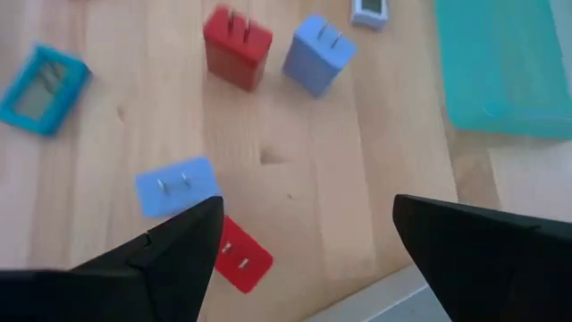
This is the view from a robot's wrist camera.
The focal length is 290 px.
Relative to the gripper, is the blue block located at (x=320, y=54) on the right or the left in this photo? Right.
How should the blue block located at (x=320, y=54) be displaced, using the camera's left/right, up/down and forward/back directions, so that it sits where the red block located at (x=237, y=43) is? Left: 6 cm, then up: 0 cm, then back: 1 cm.
